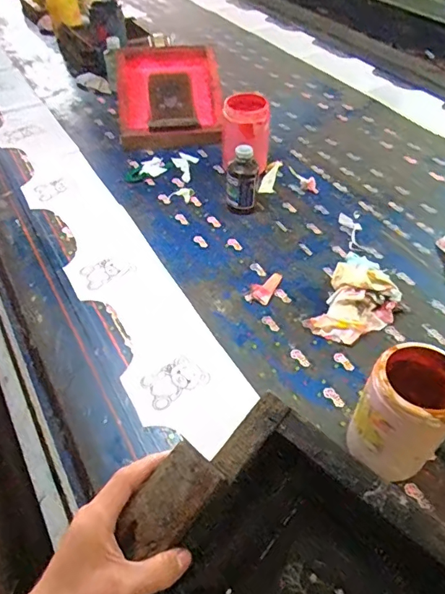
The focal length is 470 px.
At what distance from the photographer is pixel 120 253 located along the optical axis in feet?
2.705

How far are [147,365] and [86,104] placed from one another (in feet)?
2.828

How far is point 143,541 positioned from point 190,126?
909 mm

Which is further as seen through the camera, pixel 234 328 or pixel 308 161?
pixel 308 161

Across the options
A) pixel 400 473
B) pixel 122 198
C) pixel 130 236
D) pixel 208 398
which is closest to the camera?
pixel 400 473

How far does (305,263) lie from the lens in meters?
0.833

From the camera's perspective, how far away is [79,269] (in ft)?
2.651

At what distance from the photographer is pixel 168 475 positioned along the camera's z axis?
1.169 feet

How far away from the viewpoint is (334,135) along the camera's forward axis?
3.654 feet

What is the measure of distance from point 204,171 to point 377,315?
494 mm

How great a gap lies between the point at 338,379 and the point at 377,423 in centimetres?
17.1

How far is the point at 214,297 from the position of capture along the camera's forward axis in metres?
0.776

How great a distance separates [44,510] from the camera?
0.577m

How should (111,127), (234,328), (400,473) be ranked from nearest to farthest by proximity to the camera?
(400,473) < (234,328) < (111,127)

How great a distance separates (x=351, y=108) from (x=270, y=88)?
227 millimetres

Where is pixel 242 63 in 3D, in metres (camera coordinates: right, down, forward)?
(0.056, -0.664, 1.326)

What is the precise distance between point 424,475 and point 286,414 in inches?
11.86

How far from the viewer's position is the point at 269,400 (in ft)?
1.250

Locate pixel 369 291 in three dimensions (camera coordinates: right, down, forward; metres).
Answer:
(0.229, -0.008, 0.729)

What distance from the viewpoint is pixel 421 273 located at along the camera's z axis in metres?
0.798

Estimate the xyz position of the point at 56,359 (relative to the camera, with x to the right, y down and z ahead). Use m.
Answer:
(-0.255, 0.095, 0.710)

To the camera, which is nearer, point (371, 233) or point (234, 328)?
point (234, 328)

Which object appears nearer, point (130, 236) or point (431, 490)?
point (431, 490)
